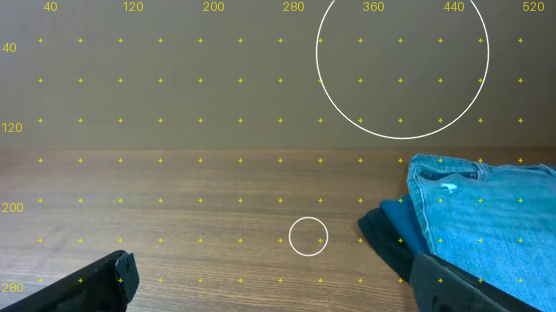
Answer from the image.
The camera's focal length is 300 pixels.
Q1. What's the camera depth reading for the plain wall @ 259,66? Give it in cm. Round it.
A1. 56 cm

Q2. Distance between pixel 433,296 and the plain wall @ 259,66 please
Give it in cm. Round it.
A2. 52 cm

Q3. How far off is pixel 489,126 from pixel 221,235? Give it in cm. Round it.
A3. 51 cm

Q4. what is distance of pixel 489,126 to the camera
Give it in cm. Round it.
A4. 55 cm

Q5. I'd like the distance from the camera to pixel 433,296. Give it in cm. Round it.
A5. 8 cm

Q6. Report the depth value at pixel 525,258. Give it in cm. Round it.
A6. 27 cm

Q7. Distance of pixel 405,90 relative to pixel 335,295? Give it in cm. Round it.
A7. 39 cm

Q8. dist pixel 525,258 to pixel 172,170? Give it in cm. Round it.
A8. 54 cm

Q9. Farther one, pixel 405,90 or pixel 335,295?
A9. pixel 405,90

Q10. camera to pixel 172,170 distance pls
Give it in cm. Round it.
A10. 58 cm

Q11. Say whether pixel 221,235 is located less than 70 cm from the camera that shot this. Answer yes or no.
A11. yes

